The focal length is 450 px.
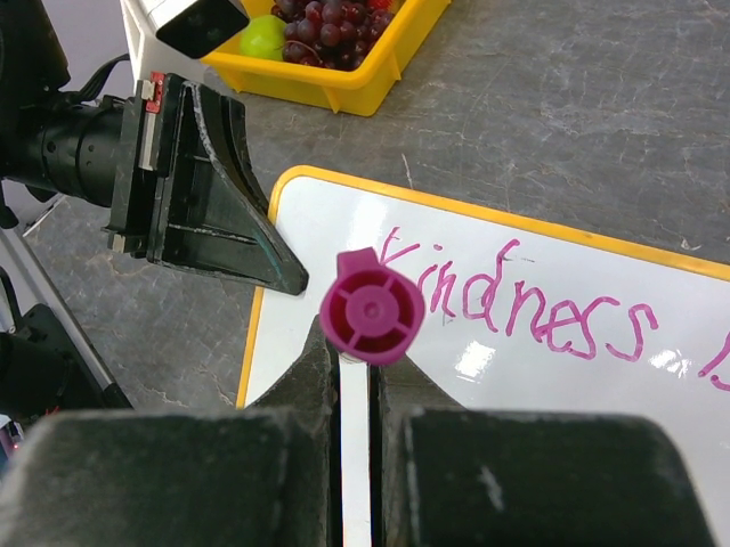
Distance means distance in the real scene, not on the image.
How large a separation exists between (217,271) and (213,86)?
16.33 inches

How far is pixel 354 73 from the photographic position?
1.330 feet

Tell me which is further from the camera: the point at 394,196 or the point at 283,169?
the point at 283,169

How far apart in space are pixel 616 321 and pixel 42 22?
312mm

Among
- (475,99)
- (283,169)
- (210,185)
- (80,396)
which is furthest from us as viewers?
(283,169)

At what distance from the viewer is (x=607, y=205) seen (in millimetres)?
344

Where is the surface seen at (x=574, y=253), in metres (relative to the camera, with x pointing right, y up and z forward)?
(0.090, 0.009, 0.189)

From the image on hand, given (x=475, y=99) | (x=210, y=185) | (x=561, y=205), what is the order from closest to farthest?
(x=210, y=185) → (x=561, y=205) → (x=475, y=99)

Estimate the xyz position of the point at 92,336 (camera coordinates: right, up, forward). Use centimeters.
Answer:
(-26.2, -6.1, 42.9)

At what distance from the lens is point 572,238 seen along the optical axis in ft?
0.618

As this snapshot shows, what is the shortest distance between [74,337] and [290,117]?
31.7 centimetres

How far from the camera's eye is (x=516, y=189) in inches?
14.71

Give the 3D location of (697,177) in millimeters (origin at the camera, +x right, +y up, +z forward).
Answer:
(253, 73, 334)

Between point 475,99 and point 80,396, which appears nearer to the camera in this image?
point 80,396

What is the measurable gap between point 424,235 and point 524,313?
5.9 centimetres

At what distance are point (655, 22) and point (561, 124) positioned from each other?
0.145 meters

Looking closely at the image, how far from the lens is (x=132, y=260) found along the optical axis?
462mm

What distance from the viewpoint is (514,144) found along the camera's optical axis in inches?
15.55

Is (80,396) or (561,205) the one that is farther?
(80,396)

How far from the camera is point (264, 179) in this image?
0.465 m

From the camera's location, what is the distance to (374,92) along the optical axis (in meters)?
0.443

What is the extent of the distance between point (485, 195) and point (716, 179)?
167 millimetres

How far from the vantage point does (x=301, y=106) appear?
501mm
